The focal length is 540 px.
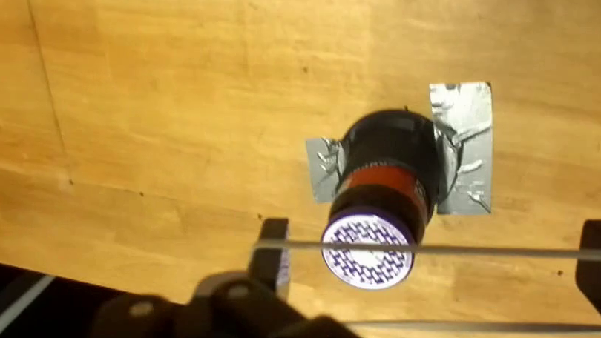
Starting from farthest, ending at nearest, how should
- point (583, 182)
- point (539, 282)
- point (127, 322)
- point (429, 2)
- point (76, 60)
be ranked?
1. point (76, 60)
2. point (539, 282)
3. point (583, 182)
4. point (429, 2)
5. point (127, 322)

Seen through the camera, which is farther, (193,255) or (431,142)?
(193,255)

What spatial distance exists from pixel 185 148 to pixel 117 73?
3.76 inches

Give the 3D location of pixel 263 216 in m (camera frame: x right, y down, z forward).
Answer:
(-0.037, 0.049, 0.568)

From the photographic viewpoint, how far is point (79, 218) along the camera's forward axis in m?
0.648

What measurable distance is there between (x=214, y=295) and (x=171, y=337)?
1.1cm

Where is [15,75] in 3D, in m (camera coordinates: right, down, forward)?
(-0.290, -0.096, 0.575)

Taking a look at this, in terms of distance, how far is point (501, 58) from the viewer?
1.373 feet

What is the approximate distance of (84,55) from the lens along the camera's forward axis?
1.764ft

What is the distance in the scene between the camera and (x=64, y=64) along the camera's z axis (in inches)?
21.67

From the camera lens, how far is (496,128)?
44.8cm

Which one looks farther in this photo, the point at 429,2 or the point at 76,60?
the point at 76,60

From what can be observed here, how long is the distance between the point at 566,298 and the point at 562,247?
0.059 meters

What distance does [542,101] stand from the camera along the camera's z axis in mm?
425

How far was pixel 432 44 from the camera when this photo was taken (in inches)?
16.88

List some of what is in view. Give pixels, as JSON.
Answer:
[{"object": "thin pale rubber band", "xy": [501, 252]}]

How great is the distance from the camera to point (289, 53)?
18.58 inches

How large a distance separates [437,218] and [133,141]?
31.5 centimetres
